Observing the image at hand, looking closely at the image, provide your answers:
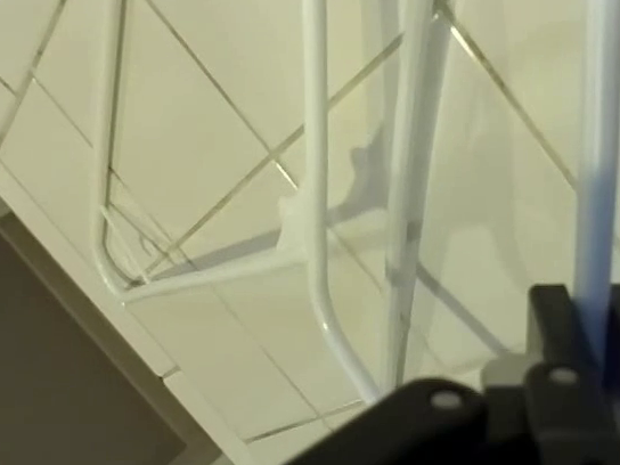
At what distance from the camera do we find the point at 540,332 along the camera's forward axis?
0.472ft

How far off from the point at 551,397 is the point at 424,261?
0.194 metres

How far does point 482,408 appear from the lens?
0.388 feet

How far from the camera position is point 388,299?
338 millimetres

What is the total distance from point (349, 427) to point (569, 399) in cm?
3.2

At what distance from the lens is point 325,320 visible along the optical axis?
1.236 feet

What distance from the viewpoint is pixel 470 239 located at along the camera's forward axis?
0.287 m

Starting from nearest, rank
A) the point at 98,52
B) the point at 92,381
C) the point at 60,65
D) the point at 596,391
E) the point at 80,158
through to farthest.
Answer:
1. the point at 596,391
2. the point at 98,52
3. the point at 60,65
4. the point at 80,158
5. the point at 92,381

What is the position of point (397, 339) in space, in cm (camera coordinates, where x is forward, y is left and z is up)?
(34.9, -3.7, -4.5)

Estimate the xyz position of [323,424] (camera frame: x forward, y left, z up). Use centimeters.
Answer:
(43.6, -0.8, -10.0)

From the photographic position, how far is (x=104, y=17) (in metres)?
0.357

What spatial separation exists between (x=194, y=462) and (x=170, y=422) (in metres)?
0.171

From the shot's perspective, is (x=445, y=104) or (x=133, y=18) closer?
(x=445, y=104)

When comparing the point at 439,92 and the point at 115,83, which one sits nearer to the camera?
the point at 439,92

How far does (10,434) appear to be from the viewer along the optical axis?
9.618 feet

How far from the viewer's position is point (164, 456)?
3.160 m
